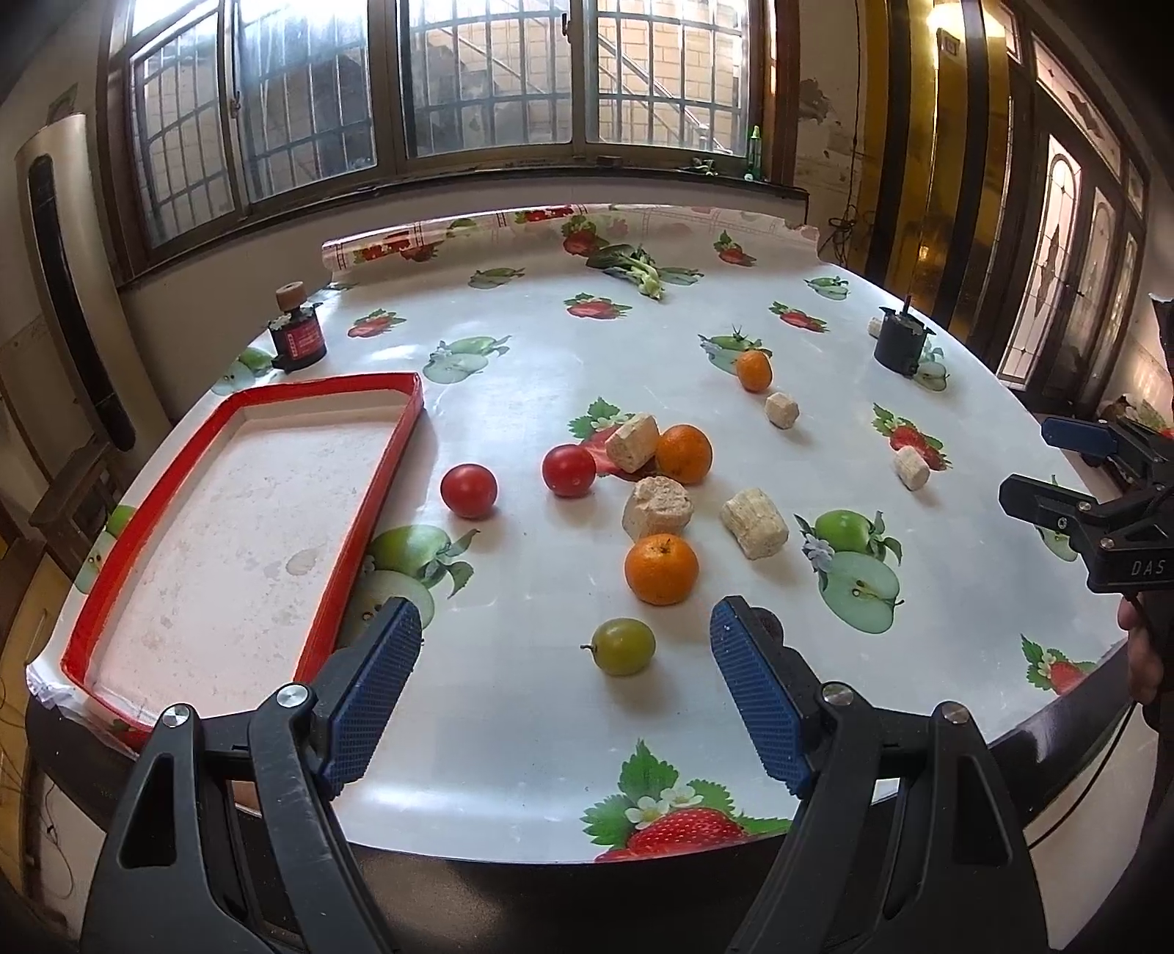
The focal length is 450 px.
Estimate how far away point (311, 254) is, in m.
1.26
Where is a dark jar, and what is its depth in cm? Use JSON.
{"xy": [296, 331], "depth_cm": 40.4}
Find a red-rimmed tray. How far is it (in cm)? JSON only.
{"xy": [334, 580], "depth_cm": 19.1}
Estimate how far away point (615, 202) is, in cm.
124.1
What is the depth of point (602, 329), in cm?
45.4
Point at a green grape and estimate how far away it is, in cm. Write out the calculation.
Pixel: (624, 646)
Endpoints: (600, 669), (646, 623)
Size in pixels = sqrt((646 - 600)^2 + (669 - 623)^2) = 65 px
True size ≈ 2.8 cm
Distance = focal length * true size / size in pixels = 450 * 2.8 / 65 = 19.4 cm
